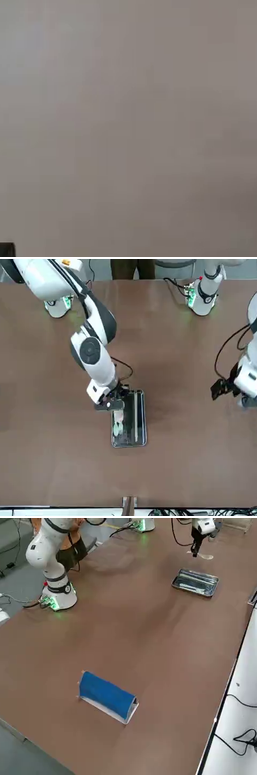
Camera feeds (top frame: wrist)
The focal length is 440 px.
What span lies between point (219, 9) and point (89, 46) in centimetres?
16.1

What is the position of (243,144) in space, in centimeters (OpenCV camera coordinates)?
(13.9, 1.9, 52.1)

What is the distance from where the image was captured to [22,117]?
0.533m

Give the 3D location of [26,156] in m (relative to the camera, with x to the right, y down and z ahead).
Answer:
(-0.121, 0.033, 0.538)

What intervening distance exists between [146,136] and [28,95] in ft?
0.486

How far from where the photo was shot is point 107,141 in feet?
1.739

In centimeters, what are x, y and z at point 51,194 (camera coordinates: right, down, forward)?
(-9.2, 7.9, 54.1)

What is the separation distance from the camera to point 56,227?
54.5 centimetres

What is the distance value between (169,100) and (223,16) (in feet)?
0.392

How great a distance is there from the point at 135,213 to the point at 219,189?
107 mm

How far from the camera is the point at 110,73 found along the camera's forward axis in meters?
0.522

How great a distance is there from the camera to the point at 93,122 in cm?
52.9

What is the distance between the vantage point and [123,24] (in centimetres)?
51.4

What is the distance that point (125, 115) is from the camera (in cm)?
52.6

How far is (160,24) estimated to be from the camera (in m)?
0.512

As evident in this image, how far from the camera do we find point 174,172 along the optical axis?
53.0 cm

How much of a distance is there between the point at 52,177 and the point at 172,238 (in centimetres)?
16.4

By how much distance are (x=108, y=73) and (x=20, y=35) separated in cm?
11.2
